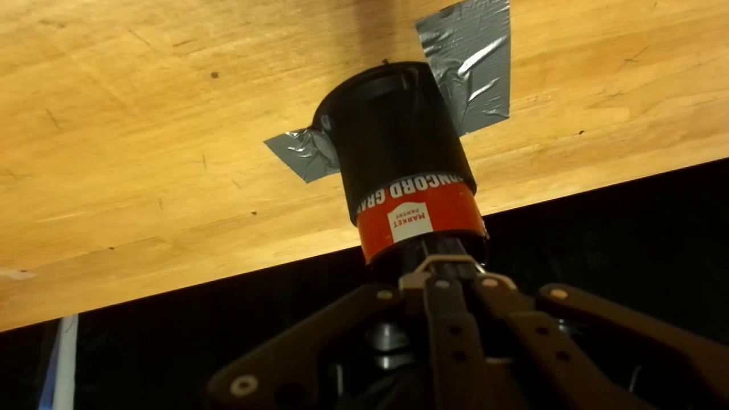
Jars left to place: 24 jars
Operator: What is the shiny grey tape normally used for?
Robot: Sticking or holding things in place.
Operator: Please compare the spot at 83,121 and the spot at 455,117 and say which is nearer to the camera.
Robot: The spot at 83,121
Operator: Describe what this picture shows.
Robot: A robot gripper is at a dark jar or bottle with an orange-red label, lined up with a black cylinder that has silver tape beside it on a wooden surface.
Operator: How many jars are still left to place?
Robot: 24 jars.
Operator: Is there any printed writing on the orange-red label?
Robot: Yes, there is.
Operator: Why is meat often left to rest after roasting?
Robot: Resting helps the meat keep more of its juices when it is cut.
